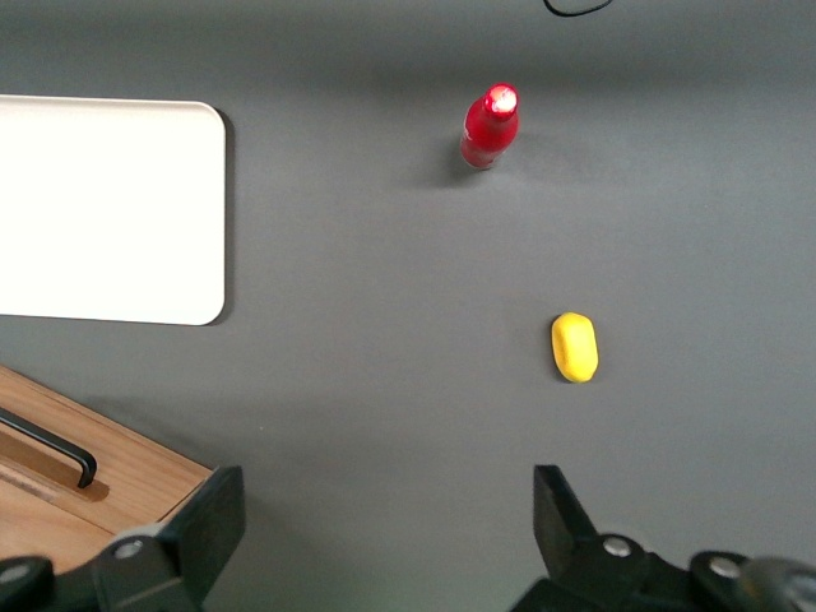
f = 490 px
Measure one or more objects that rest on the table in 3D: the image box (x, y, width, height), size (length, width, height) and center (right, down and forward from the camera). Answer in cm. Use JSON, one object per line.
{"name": "red bottle", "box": [460, 83, 59, 87], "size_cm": [4.5, 4.4, 17.8], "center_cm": [7.6, -16.6, 49.0]}
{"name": "yellow block", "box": [552, 312, 46, 70], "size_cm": [7.9, 4.5, 4.5], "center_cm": [19.3, 4.7, 57.3]}

